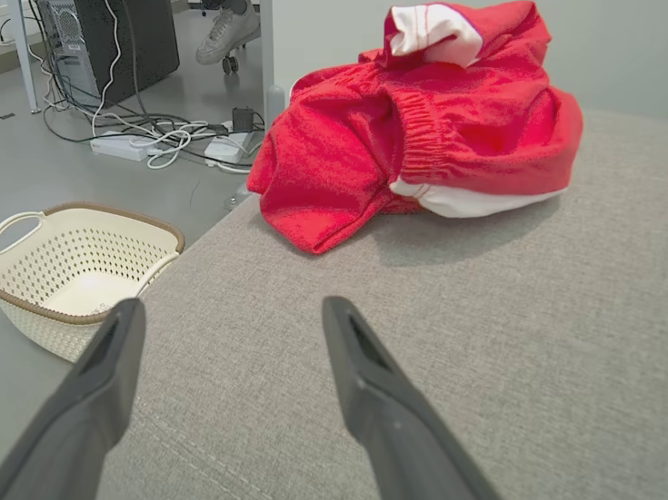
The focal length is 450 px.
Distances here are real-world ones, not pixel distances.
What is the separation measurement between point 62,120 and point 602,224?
1262 millimetres

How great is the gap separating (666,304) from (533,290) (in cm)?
5.7

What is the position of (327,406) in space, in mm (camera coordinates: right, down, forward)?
(-3, 69, 197)

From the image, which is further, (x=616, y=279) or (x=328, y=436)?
(x=616, y=279)

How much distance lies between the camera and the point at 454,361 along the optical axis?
212 millimetres

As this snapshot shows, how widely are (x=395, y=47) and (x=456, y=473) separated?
0.221m

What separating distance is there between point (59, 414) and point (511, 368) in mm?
190

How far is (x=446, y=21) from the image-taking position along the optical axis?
233 millimetres

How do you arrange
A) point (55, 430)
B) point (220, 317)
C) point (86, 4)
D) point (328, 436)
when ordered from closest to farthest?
point (55, 430), point (328, 436), point (220, 317), point (86, 4)

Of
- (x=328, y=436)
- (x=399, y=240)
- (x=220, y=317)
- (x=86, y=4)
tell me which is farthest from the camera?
(x=86, y=4)

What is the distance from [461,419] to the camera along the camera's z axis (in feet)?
0.627

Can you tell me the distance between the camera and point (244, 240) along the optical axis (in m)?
0.289

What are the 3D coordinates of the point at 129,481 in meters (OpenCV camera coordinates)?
(-0.090, 0.104, 0.180)

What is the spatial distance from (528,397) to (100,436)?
17.9 centimetres

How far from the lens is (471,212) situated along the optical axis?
0.858 feet

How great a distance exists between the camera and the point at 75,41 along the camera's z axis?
1070 millimetres

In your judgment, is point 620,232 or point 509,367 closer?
point 509,367

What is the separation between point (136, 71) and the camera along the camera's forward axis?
1242 millimetres

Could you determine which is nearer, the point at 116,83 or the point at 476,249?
the point at 476,249

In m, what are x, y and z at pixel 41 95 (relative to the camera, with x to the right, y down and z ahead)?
(-0.847, -0.460, 1.185)

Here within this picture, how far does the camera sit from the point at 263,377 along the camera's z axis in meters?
0.209

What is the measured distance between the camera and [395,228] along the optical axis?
0.958ft

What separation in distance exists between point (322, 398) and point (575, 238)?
177 mm
